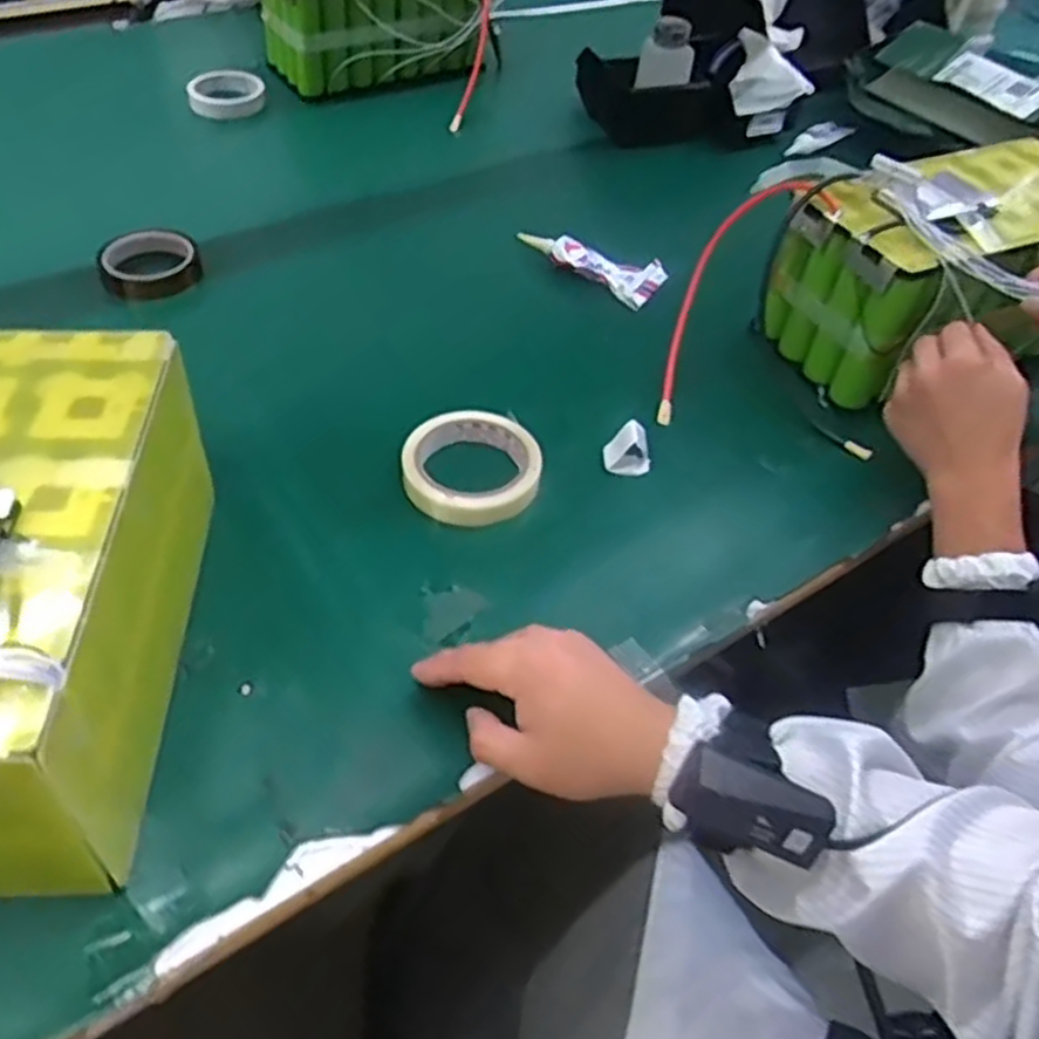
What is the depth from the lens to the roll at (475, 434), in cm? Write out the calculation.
Edge pixels: (400, 465), (543, 465)
Physical size across the view ≈ 11.0 cm
Apparent size = 543 − 400 = 143 px
Focal length ≈ 870 px
Depth = focal length × physical size / apparent size = 870 × 11.0 / 143 = 66.9 cm
